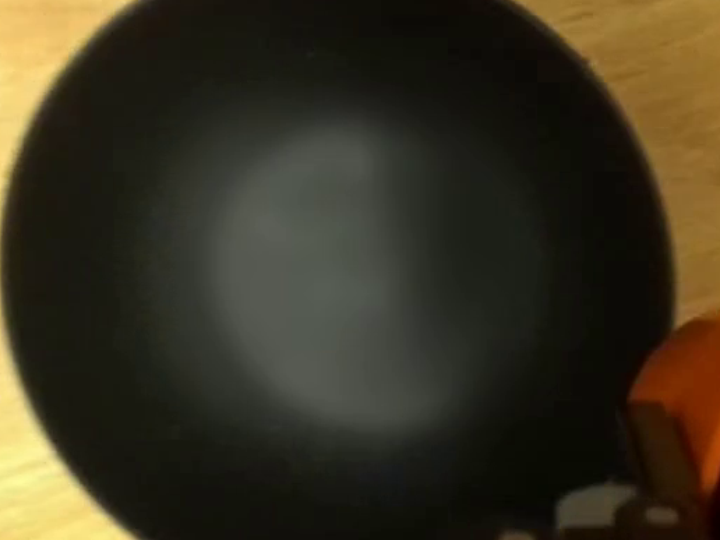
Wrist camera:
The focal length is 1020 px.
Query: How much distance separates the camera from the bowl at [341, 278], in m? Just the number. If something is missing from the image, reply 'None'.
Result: 0.327
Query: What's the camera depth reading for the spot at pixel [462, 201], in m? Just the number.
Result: 0.319
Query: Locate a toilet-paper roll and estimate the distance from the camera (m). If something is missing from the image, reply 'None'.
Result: None
